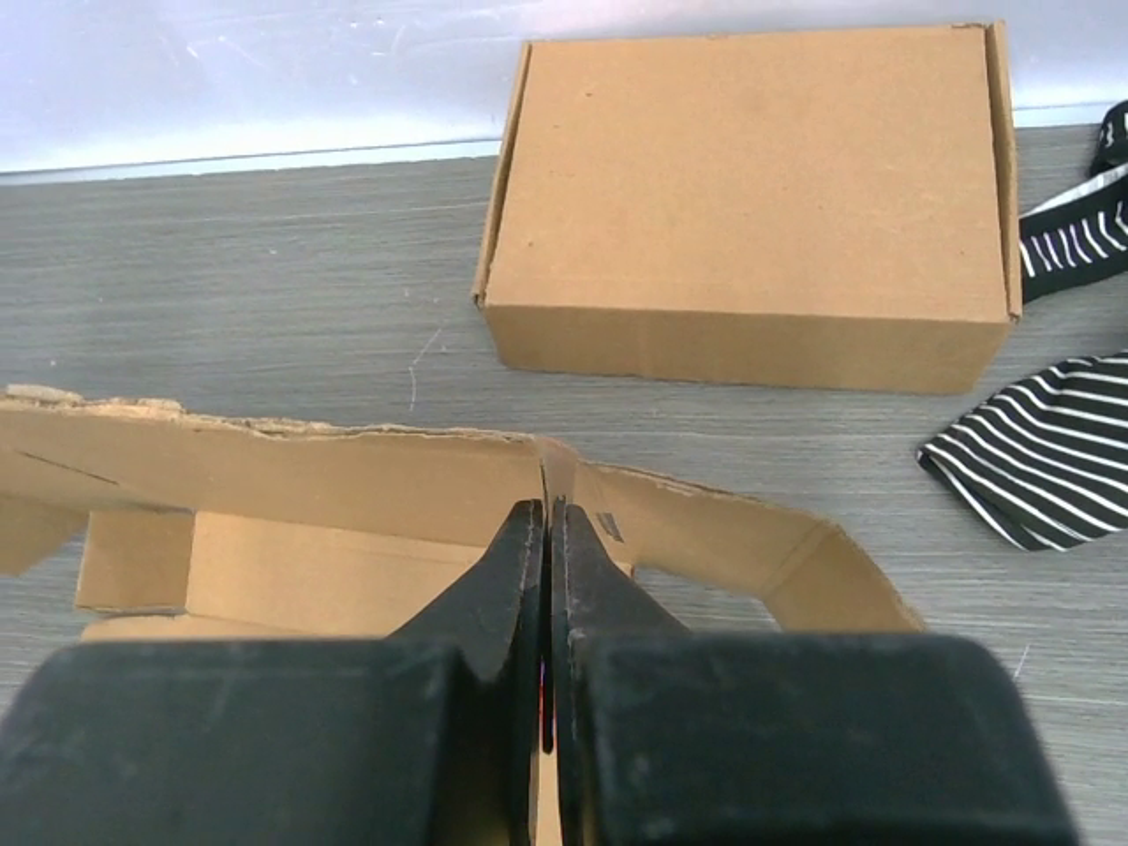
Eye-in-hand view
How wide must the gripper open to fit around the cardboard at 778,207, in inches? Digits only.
10.4

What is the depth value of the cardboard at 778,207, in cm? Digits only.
35.3

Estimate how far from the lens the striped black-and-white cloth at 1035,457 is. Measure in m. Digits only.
0.335

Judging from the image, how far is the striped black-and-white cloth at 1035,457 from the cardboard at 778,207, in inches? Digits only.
7.0

